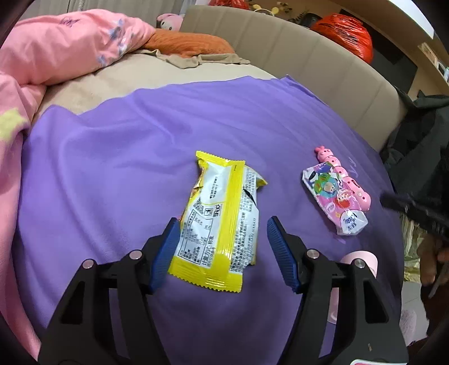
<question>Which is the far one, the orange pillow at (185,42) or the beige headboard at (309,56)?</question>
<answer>The beige headboard.</answer>
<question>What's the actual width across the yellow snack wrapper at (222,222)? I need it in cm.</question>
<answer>5.8 centimetres.</answer>
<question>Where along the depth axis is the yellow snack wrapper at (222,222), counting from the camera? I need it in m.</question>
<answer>0.120 metres.</answer>
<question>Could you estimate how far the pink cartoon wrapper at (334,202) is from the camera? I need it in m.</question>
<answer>0.174 metres.</answer>
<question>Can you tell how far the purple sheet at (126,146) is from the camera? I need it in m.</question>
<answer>0.153 metres.</answer>
